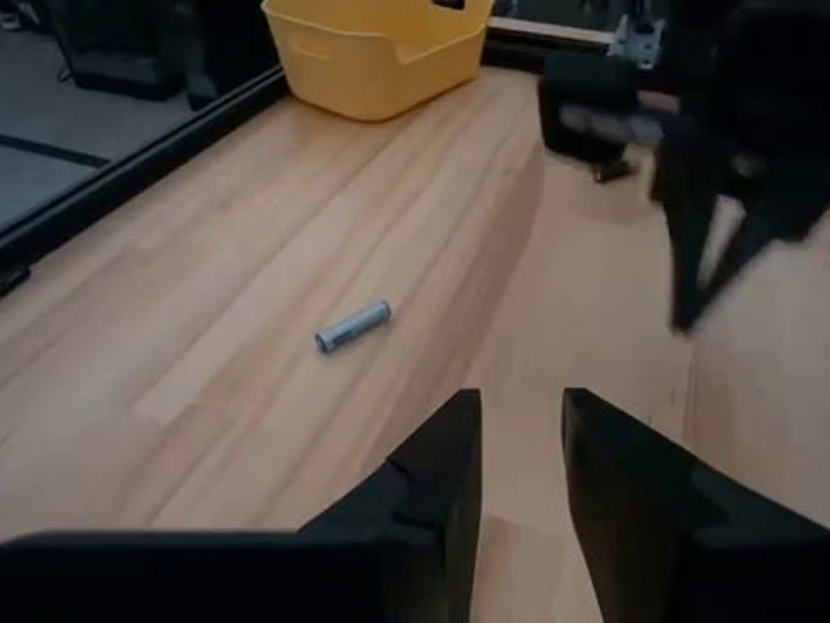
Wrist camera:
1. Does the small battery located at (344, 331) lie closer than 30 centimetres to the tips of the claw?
yes
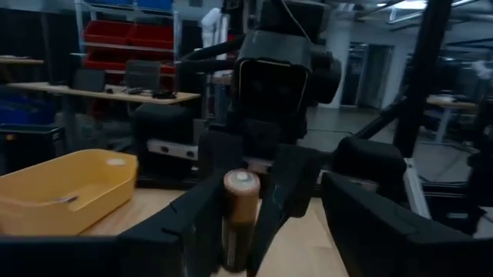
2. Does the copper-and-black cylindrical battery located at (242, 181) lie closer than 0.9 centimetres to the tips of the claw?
no
